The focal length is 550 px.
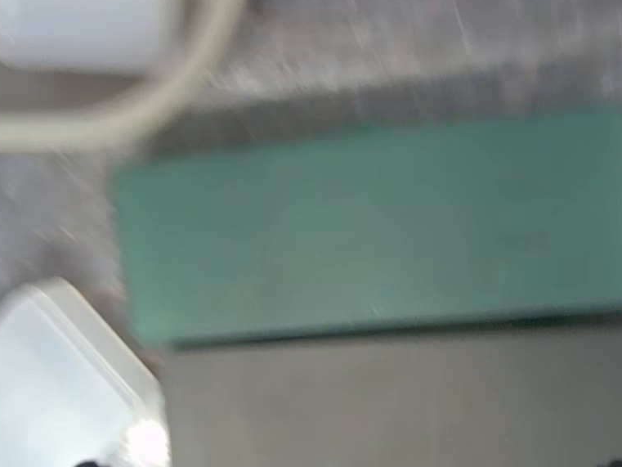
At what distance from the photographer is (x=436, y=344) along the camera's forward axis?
0.198 metres

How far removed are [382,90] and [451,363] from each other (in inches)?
3.93

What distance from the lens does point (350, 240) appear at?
0.197 metres

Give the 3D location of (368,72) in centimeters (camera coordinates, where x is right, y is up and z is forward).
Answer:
(2.4, 6.0, 21.4)

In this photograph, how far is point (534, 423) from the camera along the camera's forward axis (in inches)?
7.73

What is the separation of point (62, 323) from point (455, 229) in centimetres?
17.1

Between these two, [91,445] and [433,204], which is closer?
[433,204]

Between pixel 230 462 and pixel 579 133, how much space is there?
169 mm

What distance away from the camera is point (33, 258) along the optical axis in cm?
25.1

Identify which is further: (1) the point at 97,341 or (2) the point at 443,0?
(1) the point at 97,341

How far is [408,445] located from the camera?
205 mm

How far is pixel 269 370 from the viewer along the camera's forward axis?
21.0 cm

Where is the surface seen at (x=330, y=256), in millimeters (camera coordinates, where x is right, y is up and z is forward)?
(8, -7, 199)

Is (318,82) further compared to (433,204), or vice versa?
(318,82)

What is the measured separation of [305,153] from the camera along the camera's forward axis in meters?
0.195

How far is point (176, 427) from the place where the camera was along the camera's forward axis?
0.722ft

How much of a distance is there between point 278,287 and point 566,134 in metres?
0.112

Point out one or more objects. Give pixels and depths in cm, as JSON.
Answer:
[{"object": "black case", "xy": [422, 420], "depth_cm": 20.3}, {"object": "dark green case", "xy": [384, 217], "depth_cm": 19.4}]
